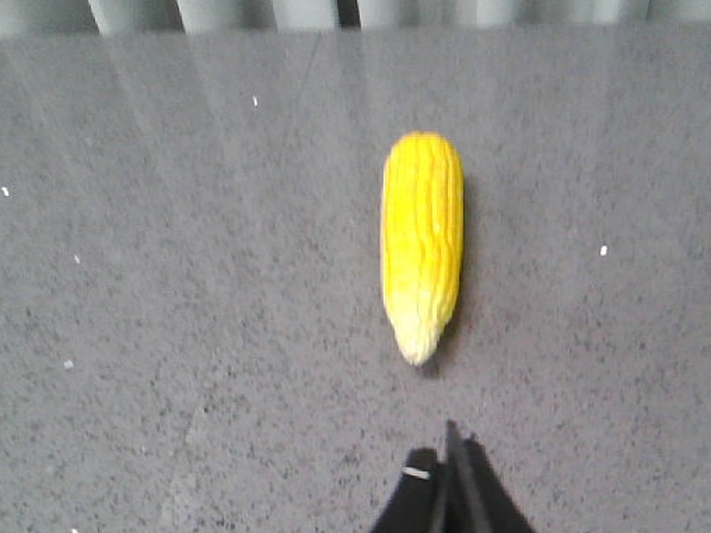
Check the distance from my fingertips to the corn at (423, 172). approx. 32.4 cm
